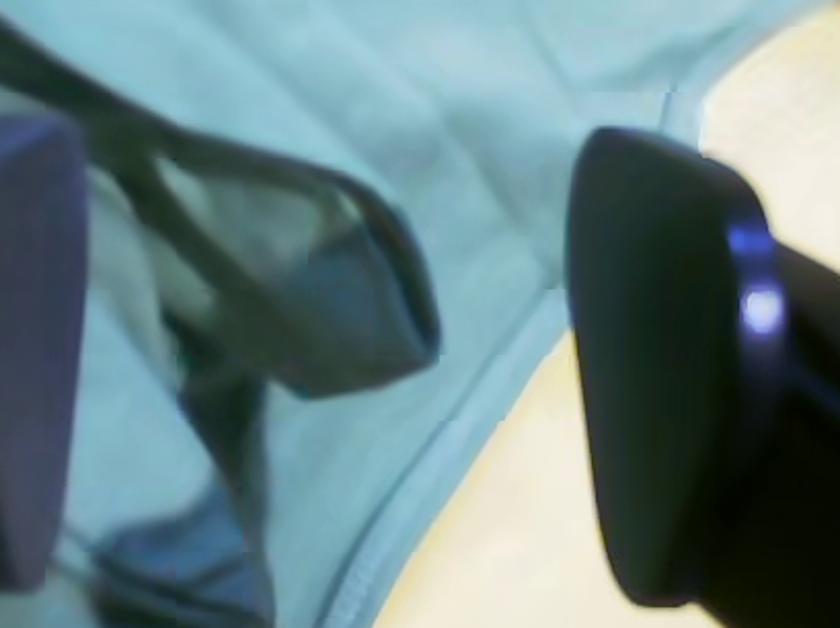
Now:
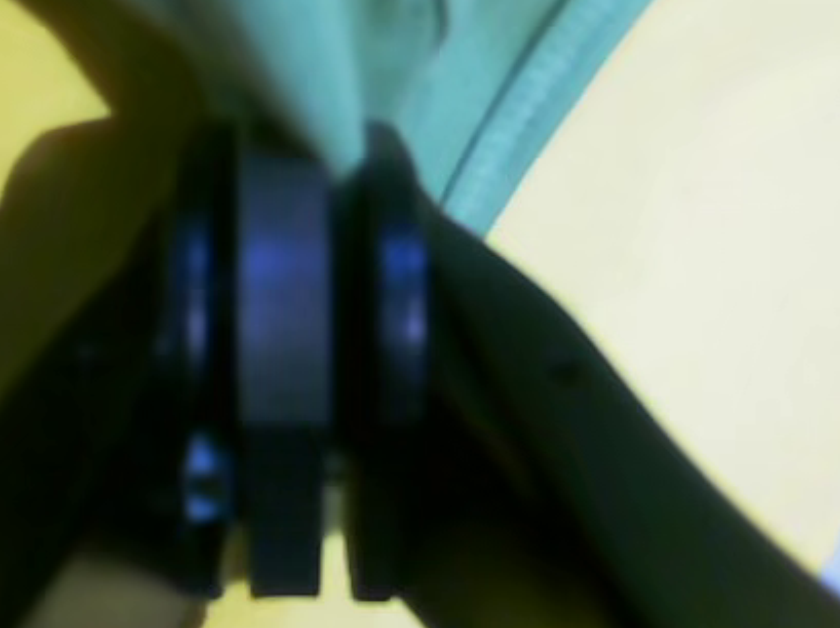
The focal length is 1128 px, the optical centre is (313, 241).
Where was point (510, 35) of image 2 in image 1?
[319, 570]
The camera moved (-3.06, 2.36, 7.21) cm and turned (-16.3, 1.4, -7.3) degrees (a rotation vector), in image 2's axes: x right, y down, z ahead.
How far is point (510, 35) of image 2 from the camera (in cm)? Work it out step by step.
Same point in image 1: (319, 570)
Lens distortion: small
Corrected for the turn = (319, 570) rotated by (16.3, -1.4, 7.3) degrees = (271, 238)
Disparity in x = 271 - 510 = -239 px
Pixels from centre = 271 - 313 = -42 px
Depth = (focal length * move right - pixels from centre * move ahead) / disparity = (1128 * (-3.06) - (-42) * 7.21) / (-239) = (-3451.68 - (-302.82)) / (-239) = -3148.86 / (-239) = 13.2 cm
